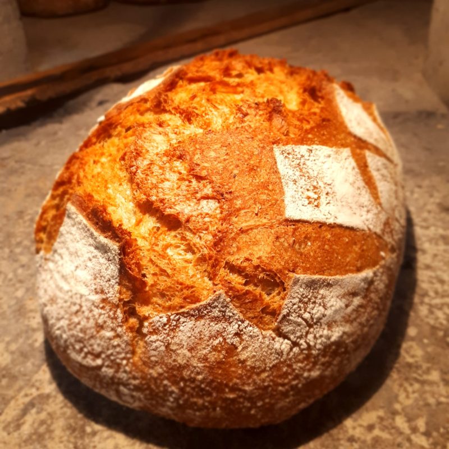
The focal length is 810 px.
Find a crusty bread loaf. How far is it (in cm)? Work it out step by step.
Position in the image: (223, 241)
Endpoints: (91, 387), (358, 98)
Apparent size = sqrt((358 - 91)^2 + (387 - 98)^2) = 393 px
Physical size ≈ 25.0 cm
Distance = focal length * physical size / apparent size = 810 * 25.0 / 393 = 51.5 cm
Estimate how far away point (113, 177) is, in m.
0.538
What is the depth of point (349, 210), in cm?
53.3
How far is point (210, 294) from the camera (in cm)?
48.8
